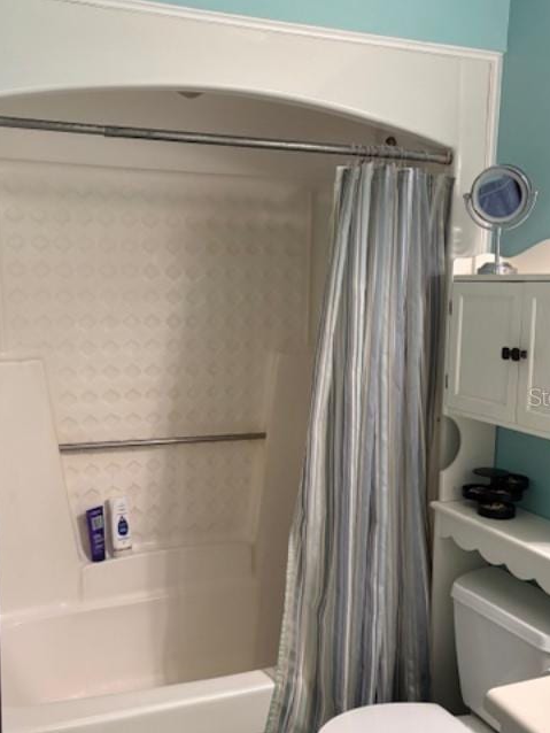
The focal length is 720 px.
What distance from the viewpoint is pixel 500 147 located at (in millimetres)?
2253

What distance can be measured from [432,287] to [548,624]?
981 millimetres

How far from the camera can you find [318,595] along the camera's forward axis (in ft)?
6.85

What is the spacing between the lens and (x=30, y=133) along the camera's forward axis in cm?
260

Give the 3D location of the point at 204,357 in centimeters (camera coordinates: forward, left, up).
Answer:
(296, 29, 3)

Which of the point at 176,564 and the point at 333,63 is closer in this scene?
the point at 333,63

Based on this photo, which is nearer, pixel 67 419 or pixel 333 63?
pixel 333 63

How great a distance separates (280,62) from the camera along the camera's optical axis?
6.59 ft

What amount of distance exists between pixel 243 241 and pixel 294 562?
141 cm

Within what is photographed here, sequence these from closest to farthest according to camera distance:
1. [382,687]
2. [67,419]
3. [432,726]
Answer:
[432,726]
[382,687]
[67,419]

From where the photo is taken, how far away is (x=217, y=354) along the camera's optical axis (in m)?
2.97

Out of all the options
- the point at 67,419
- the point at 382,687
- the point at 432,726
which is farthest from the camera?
the point at 67,419

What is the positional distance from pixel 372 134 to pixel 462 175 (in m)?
0.69

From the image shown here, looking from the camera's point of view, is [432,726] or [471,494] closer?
[432,726]

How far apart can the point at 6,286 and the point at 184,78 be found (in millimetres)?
1117

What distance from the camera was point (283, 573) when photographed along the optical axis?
2.92 m

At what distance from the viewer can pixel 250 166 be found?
292 centimetres

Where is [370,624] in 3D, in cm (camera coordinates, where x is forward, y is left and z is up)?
(207, -28, -75)

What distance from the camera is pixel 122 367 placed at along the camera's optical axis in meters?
2.83

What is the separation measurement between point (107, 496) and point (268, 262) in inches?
45.5

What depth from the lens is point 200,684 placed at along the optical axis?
2.00 meters

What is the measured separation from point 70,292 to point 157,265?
35cm

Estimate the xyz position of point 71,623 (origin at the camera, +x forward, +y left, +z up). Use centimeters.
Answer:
(263, 75, -95)
